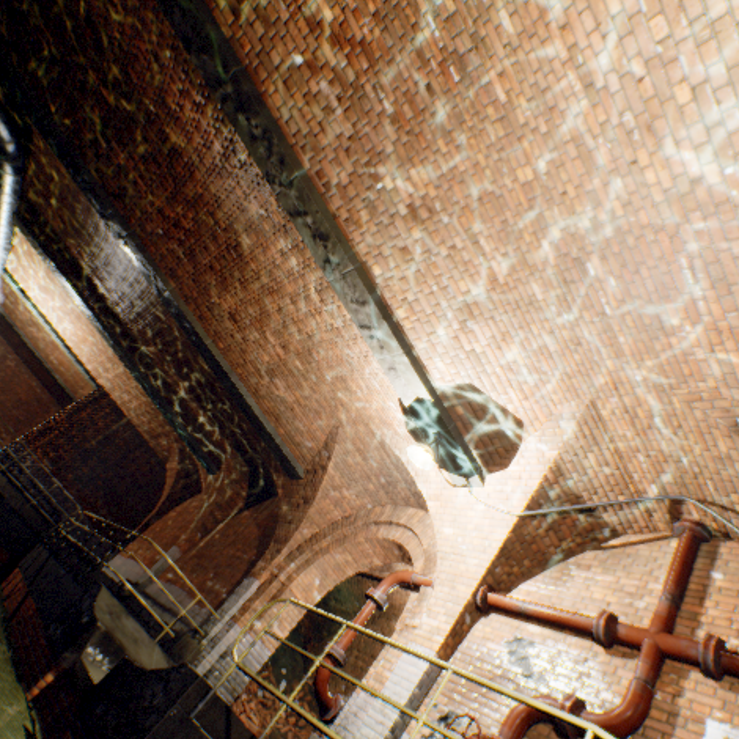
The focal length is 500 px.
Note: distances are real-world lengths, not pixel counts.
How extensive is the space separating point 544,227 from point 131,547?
17.2 m

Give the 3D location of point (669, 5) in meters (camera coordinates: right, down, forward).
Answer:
(1.99, -2.41, 3.42)

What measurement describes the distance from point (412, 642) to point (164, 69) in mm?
8351

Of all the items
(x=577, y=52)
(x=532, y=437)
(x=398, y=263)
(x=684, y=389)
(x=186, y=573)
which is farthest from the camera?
(x=186, y=573)

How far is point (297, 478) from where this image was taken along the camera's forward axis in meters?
11.2

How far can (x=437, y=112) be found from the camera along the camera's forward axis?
4959 mm

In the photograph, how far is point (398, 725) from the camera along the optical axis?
5.72m

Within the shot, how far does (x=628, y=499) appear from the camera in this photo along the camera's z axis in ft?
19.8

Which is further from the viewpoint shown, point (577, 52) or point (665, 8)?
point (577, 52)

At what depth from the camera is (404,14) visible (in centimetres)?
464

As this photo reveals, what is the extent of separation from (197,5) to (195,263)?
4483 mm

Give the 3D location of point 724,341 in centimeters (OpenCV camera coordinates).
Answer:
(311, -23, 448)

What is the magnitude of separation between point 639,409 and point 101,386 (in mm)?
17558

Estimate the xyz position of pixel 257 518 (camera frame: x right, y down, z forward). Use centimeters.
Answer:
(-301, 400, 1333)

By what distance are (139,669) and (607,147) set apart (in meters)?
6.86

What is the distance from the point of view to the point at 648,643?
4950mm

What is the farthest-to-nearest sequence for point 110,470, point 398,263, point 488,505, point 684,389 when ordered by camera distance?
point 110,470 → point 488,505 → point 398,263 → point 684,389

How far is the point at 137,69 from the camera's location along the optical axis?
289 inches

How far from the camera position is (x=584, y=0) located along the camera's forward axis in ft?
12.3

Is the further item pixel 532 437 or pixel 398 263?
pixel 532 437

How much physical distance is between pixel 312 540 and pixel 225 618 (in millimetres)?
2184

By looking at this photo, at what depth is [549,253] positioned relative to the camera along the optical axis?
5094mm

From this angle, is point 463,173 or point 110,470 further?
point 110,470
